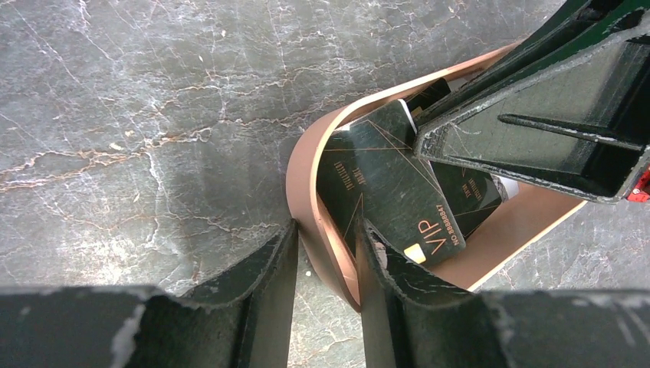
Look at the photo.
The straight-line distance between the gripper tips and the salmon-pink oval tray located at 305,172 is 35 millimeters.
